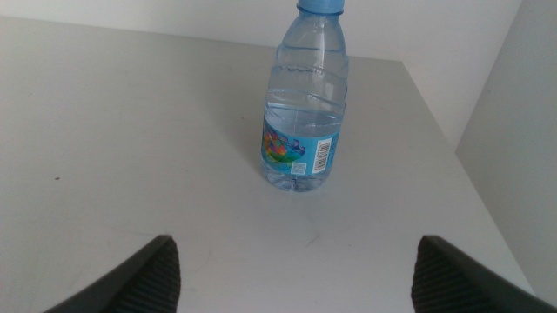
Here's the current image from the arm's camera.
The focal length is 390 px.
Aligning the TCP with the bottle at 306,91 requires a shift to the right.
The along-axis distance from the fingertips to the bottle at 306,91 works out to 19 centimetres.
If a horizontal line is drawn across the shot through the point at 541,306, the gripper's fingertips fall above it.
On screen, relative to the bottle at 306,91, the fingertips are lower.
